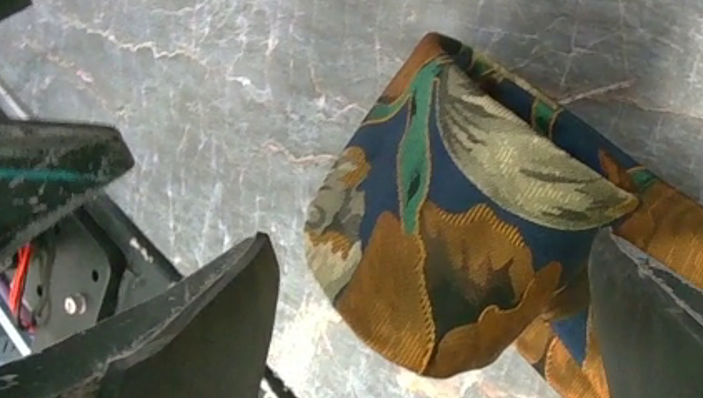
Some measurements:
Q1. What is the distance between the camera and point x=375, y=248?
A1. Maybe 16.3 cm.

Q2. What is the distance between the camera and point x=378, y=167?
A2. Maybe 17.3 cm.

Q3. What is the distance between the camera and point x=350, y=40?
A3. Maybe 25.9 cm.

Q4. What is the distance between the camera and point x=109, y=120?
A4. Maybe 36.7 cm.

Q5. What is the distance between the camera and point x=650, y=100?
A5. Maybe 18.9 cm.

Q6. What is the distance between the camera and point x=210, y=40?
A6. Maybe 31.1 cm.

